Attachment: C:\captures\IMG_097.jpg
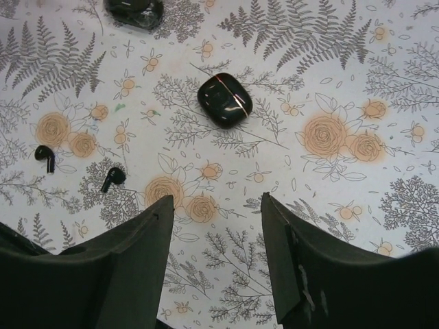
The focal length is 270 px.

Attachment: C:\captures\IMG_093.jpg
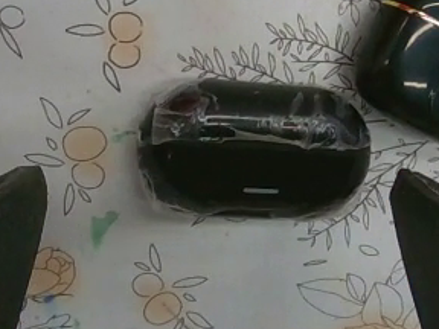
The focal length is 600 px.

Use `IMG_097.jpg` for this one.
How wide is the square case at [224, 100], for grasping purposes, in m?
Roughly 0.043 m
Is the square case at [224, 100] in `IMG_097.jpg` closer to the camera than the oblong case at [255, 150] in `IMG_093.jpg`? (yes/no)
No
